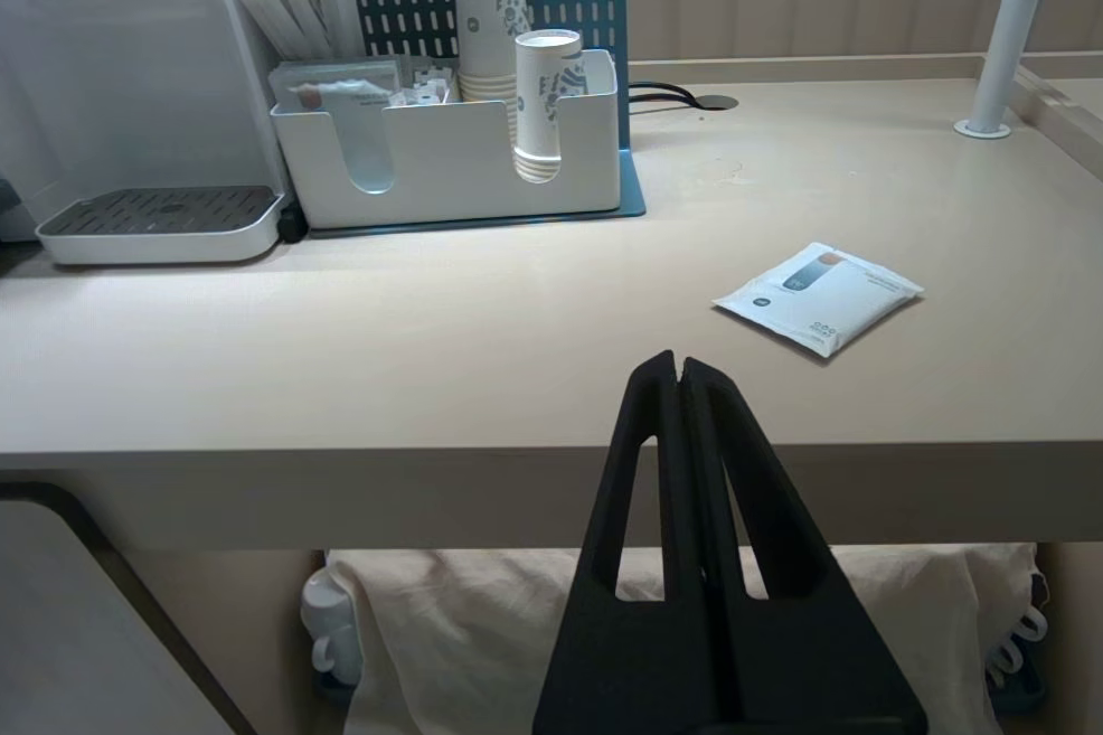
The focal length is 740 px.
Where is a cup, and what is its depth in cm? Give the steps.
Pixel: (548, 48)
Endpoints: (517, 93), (585, 93)
Apparent size = 585 − 517 = 68 px
Physical size ≈ 5.4 cm
Distance from the camera = focal length × physical size ÷ apparent size = 740 × 5.4 ÷ 68 = 58.8 cm
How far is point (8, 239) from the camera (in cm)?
63.3
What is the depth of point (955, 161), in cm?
71.3
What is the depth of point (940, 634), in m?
0.703
